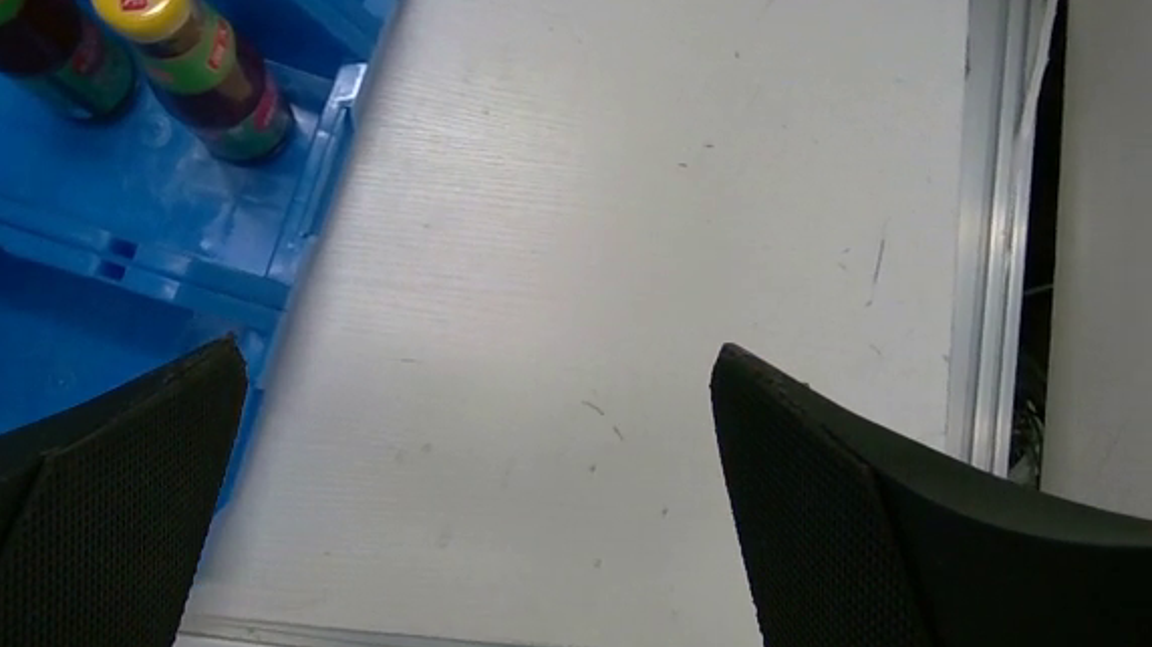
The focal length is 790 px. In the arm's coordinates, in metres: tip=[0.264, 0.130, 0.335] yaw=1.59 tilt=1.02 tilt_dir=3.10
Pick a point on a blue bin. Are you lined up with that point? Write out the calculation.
Blue bin: pixel (49, 256)
Going straight down, the gripper lands at: (445, 371)
Error right in the picture ≈ -0.178 m
Error up in the picture ≈ 0.048 m
Picture right, in the arm's axes = (cos(yaw), sin(yaw)) = (cos(1.59), sin(1.59)) = (-0.019, 1.000)
Picture up, in the arm's axes = (-sin(yaw), cos(yaw)) = (-1.000, -0.019)
Move = error right × picture right + error up × picture up = -0.178 × (-0.019, 1.000) + 0.048 × (-1.000, -0.019) = (-0.045, -0.179) m
Target = tip + move = (0.264, 0.130) + (-0.045, -0.179) = (0.219, -0.049) m
Length of the move = √((-0.045)² + (-0.179)²) = 0.185 m
Lined up (within 0.02 m)? 0.185 ≥ 0.02, so no
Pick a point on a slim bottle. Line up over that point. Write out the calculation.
Slim bottle: pixel (5, 9)
Going straight down, the gripper lands at: (445, 371)
Error right in the picture ≈ -0.193 m
Error up in the picture ≈ 0.151 m
Picture right, in the arm's axes = (cos(yaw), sin(yaw)) = (cos(1.59), sin(1.59)) = (-0.019, 1.000)
Picture up, in the arm's axes = (-sin(yaw), cos(yaw)) = (-1.000, -0.019)
Move = error right × picture right + error up × picture up = -0.193 × (-0.019, 1.000) + 0.151 × (-1.000, -0.019) = (-0.147, -0.196) m
Target = tip + move = (0.264, 0.130) + (-0.147, -0.196) = (0.117, -0.066) m
Length of the move = √((-0.147)² + (-0.196)²) = 0.245 m
Lined up before moving (within 0.02 m)? 0.245 ≥ 0.02, so no
